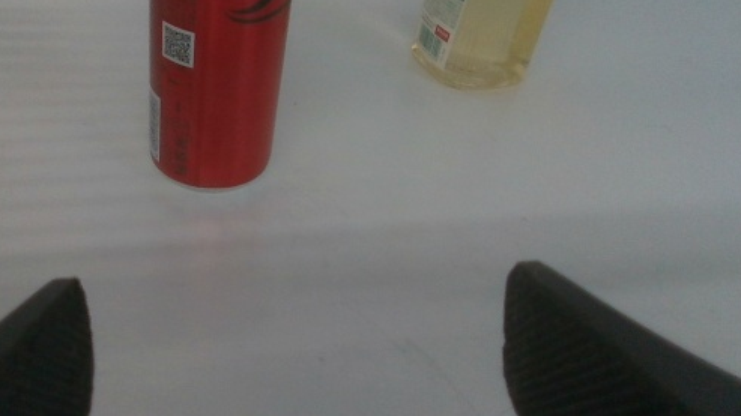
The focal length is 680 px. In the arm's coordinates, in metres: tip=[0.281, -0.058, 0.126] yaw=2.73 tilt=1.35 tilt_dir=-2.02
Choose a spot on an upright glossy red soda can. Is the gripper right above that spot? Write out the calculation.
Upright glossy red soda can: at (223, 27)
Spot straight below the gripper: below the image
Offset right in the image ≈ -0.022 m
Offset up in the image ≈ 0.151 m
Image right, in the arm's axes = (cos(yaw), sin(yaw)) = (cos(2.73), sin(2.73)) = (-0.916, 0.400)
Image up, in the arm's axes = (-sin(yaw), cos(yaw)) = (-0.400, -0.916)
Move = offset right × image right + offset up × image up = -0.022 × (-0.916, 0.400) + 0.151 × (-0.400, -0.916) = (-0.040, -0.147) m
Goal = tip + move = (0.281, -0.058) + (-0.040, -0.147) = (0.241, -0.205) m
Distance to move = √((-0.040)² + (-0.147)²) = 0.152 m
Lined up (within 0.02 m)? 0.152 ≥ 0.02, so no
